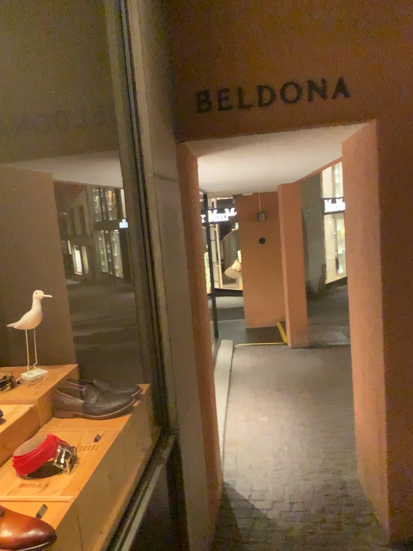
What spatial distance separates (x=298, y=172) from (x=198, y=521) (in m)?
3.32

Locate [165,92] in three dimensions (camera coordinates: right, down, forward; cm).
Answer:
(-18, -81, 209)

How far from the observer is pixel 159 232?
5.83ft

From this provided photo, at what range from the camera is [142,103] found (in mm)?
1658

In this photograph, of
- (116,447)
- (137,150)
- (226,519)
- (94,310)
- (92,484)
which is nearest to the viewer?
(92,484)

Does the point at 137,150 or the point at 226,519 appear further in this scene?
the point at 226,519

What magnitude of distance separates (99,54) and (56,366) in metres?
1.18

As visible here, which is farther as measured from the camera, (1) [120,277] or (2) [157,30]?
(2) [157,30]

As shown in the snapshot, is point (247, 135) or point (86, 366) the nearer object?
point (86, 366)

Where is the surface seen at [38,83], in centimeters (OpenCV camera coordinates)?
(-62, -68, 169)

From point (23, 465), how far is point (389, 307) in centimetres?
176

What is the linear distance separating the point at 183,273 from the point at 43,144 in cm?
80

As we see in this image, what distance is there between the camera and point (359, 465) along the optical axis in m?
2.67

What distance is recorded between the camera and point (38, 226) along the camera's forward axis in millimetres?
1763

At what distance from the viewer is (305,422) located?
13.2ft

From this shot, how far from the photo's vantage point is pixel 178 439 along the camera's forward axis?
1.88 metres

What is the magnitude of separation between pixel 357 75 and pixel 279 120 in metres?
0.39

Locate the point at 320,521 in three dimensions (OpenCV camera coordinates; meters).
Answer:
(0.65, 1.41, 2.57)

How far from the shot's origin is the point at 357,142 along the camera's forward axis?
89.8 inches

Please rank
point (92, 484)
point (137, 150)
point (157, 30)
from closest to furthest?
point (92, 484) → point (137, 150) → point (157, 30)

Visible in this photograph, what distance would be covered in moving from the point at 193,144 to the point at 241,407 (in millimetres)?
3017

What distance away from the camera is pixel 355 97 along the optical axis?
209 cm

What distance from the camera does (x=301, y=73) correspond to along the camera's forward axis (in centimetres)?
210
